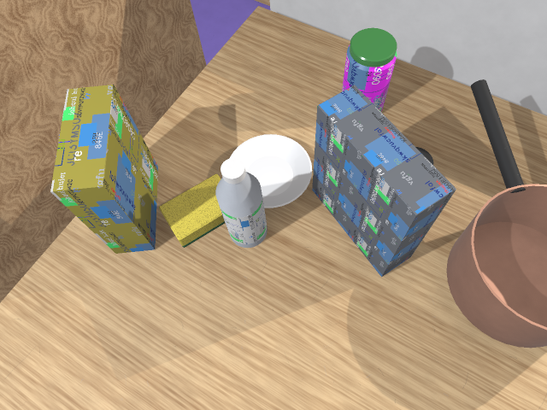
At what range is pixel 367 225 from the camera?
607 mm

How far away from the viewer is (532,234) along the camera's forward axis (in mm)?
682

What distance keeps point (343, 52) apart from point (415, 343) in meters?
0.56

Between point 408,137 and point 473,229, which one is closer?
point 473,229

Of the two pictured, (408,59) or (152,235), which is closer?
(152,235)

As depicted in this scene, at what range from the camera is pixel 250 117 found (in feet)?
2.67

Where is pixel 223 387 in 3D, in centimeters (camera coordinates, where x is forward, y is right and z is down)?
(60.8, -6.9, 25.2)

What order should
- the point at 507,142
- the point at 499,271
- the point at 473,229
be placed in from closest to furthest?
the point at 473,229 < the point at 507,142 < the point at 499,271

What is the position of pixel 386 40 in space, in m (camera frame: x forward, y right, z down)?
(0.686, 0.177, -0.257)

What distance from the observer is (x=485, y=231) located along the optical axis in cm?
68.8

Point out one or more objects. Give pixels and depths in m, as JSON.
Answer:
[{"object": "box", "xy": [106, 170], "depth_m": 0.531}, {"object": "jar", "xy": [371, 64], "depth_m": 0.676}, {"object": "sponge", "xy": [194, 212], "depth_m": 0.694}]

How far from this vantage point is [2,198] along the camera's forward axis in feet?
2.81

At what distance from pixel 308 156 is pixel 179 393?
1.357 feet

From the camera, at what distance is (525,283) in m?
0.65

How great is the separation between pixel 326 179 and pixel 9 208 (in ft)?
2.14

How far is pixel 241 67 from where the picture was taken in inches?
34.33

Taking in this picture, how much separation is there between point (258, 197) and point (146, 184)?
0.21m

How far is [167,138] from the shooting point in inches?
31.59
